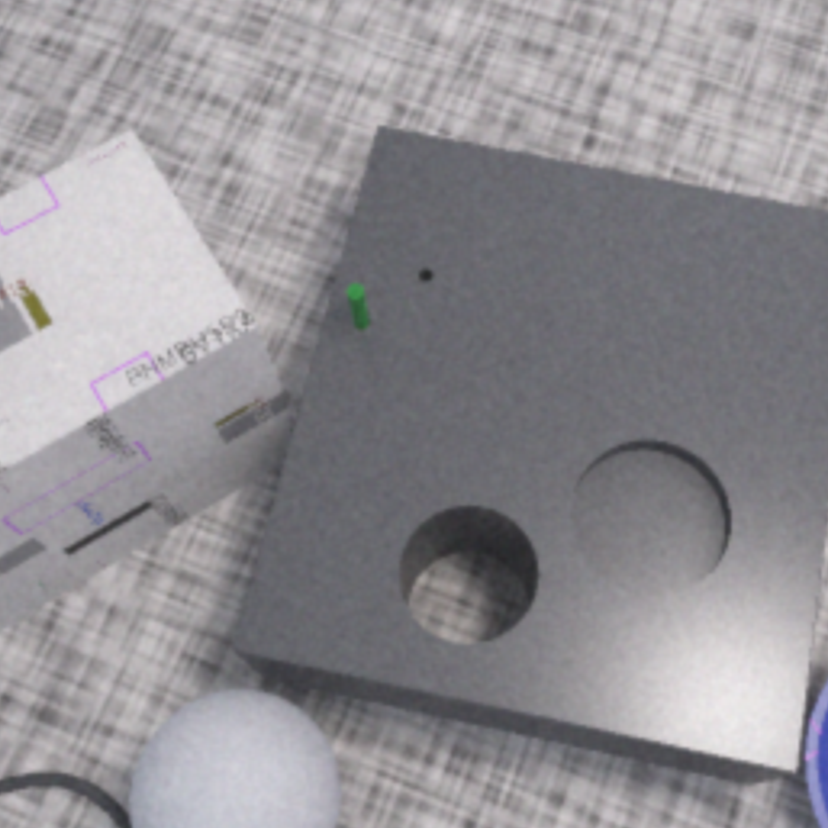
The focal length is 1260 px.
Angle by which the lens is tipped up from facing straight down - 20°
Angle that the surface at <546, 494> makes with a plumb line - 90°
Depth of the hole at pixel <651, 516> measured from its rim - 0.011 metres
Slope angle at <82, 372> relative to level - 0°
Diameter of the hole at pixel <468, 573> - 0.044 metres
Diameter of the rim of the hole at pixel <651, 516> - 0.052 metres
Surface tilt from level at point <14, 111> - 0°
